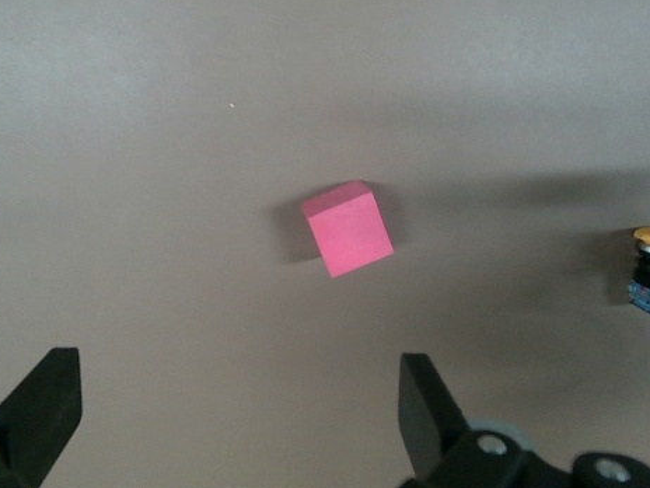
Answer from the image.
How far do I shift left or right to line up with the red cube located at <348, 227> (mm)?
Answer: 73 millimetres right
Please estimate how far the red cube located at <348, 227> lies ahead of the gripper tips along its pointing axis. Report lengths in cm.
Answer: roughly 30.4 centimetres
